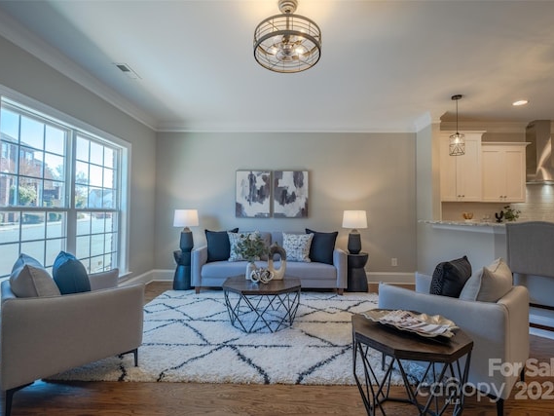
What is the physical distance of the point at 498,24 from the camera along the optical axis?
2.21m

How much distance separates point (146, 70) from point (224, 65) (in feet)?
2.92

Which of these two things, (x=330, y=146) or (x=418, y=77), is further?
(x=330, y=146)

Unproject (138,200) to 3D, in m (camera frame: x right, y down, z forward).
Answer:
(-2.18, -0.12, 4.34)

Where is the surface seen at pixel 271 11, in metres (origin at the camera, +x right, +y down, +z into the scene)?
(-0.04, -1.50, 2.09)

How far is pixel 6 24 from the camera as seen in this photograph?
2.18 metres

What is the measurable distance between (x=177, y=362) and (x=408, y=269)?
3932 mm

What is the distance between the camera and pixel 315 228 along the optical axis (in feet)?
15.5

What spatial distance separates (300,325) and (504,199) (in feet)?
13.1

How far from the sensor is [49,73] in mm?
2646

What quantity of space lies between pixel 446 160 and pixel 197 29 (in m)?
3.99

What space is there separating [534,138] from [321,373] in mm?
5254

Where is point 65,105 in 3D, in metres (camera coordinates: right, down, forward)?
(-2.20, -1.07, 2.87)

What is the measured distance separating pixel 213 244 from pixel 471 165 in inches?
167

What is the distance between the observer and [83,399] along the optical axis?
1720mm

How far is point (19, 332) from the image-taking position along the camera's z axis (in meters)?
1.60

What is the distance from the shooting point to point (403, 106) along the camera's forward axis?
3.93 meters

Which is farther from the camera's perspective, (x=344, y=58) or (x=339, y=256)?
(x=339, y=256)

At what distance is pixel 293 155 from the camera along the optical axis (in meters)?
4.76

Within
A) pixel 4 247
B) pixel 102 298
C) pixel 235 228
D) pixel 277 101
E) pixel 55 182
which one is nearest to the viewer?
pixel 102 298

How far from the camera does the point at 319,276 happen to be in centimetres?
390

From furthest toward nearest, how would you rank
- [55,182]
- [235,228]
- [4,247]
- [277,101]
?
[235,228] > [277,101] > [55,182] > [4,247]

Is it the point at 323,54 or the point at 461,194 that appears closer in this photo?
the point at 323,54
